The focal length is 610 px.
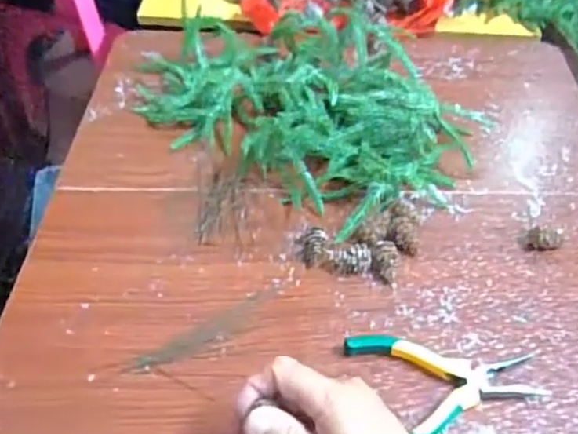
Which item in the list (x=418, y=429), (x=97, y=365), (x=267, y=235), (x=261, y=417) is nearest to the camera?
(x=261, y=417)

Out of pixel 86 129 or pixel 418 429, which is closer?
pixel 418 429

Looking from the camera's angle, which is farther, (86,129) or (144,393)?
(86,129)

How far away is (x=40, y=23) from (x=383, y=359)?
1.140 m

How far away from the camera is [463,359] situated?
47.7 centimetres

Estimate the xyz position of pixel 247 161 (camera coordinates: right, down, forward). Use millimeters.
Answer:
(-41, -57, 638)

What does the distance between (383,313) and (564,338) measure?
154mm

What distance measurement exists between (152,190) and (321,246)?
183mm

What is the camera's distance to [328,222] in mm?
586

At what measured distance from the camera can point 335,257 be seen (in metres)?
0.543

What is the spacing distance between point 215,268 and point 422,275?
185mm

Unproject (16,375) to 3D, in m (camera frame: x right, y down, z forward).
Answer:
(-0.200, 0.118, 0.486)

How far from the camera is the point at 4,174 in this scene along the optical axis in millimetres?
1008

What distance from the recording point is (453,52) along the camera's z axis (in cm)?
78.2

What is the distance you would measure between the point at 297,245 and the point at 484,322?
0.180 metres

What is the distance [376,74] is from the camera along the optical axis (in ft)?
2.091

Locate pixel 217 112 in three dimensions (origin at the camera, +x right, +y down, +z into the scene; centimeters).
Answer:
(-7.5, -11.2, 66.8)

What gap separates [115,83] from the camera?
0.733 meters

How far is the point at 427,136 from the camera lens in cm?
61.9

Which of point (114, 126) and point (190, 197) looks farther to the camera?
point (114, 126)

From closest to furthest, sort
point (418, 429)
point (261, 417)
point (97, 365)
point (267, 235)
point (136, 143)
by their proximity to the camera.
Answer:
point (261, 417) → point (418, 429) → point (97, 365) → point (267, 235) → point (136, 143)

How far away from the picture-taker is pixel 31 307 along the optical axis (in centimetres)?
52.3

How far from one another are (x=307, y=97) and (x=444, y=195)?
17.6 cm
